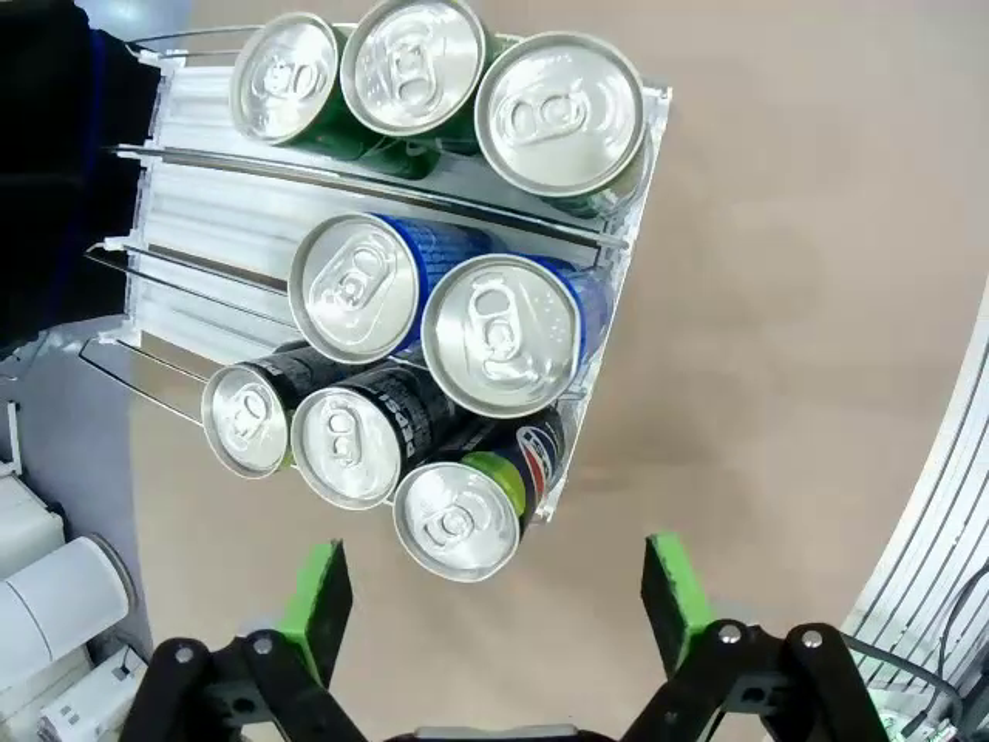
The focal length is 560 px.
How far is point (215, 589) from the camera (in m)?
0.44
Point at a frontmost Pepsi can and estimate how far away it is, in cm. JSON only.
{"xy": [456, 518], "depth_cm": 20.9}
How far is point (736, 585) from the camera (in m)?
0.32
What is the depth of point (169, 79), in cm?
33.8
